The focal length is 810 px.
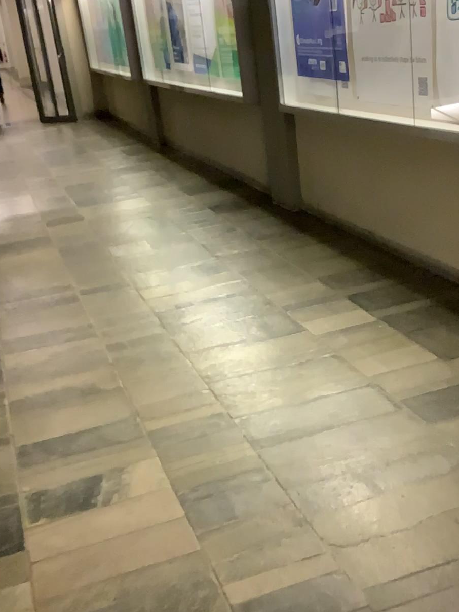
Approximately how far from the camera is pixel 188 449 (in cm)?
278

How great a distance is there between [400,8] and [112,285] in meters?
2.15

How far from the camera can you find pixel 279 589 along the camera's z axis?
201 cm

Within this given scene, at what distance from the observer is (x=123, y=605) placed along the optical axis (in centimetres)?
204

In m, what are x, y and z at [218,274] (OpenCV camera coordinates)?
(-0.06, -0.18, 4.67)

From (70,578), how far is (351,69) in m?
3.37

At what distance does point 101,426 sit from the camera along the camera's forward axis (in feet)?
9.95

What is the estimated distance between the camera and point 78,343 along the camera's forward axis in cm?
390

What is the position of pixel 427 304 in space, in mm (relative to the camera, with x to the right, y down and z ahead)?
(959, -6, 3866)

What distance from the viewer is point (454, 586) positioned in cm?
193

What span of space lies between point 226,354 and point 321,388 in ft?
1.90

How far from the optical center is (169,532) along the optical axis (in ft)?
7.62

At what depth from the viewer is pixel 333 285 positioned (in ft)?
14.0

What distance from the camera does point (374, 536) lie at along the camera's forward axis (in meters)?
2.16

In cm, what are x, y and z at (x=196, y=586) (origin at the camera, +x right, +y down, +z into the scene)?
(-9, 72, 208)

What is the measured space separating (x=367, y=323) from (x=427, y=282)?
2.14 ft
